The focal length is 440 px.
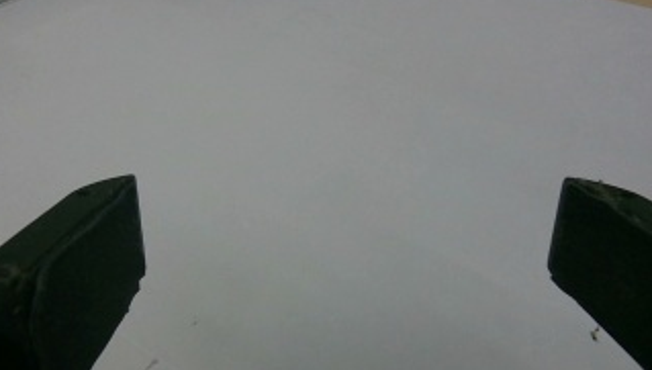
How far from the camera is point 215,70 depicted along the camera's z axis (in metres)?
0.263

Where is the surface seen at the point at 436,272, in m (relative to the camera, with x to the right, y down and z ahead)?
(0.043, 0.035, 0.179)

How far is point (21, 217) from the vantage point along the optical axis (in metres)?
0.185

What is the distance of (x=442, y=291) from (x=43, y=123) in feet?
0.697

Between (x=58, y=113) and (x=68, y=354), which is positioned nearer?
(x=68, y=354)

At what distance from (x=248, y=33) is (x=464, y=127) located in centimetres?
15.6

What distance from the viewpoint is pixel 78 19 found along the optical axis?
29.6 cm

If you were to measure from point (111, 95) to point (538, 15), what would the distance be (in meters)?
0.296

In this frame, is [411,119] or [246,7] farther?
[246,7]

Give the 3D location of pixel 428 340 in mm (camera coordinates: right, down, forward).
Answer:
(36, 55, 161)

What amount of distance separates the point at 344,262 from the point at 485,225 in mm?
65

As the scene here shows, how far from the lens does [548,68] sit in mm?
279

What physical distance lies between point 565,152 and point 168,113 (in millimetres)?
207

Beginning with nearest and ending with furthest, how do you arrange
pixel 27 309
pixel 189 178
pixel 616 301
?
pixel 27 309 < pixel 616 301 < pixel 189 178

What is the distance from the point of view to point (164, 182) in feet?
0.665

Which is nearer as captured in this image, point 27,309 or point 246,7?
point 27,309

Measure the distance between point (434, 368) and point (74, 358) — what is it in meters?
0.122

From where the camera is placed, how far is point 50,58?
0.264m

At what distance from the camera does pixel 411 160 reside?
220 millimetres

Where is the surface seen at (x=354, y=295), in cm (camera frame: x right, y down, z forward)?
(1.1, 4.2, 17.1)

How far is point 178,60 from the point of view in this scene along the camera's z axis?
0.884 ft

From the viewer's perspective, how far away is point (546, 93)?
0.858 ft

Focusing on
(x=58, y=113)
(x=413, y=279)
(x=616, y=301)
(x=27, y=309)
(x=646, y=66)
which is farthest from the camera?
(x=646, y=66)
